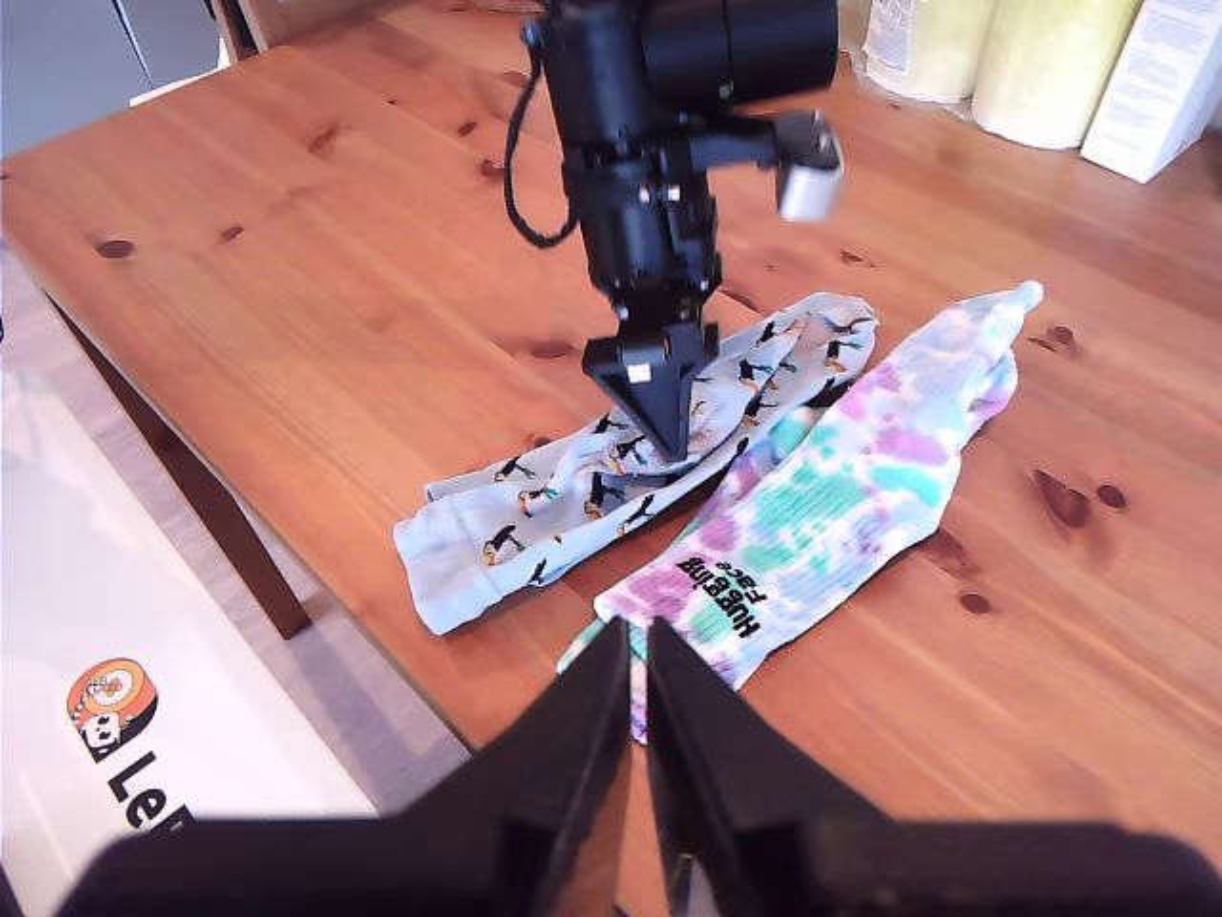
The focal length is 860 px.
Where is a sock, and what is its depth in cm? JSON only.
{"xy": [499, 530], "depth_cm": 44.7}
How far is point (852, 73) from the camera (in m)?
0.78
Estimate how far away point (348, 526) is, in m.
0.47
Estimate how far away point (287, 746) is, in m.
0.38
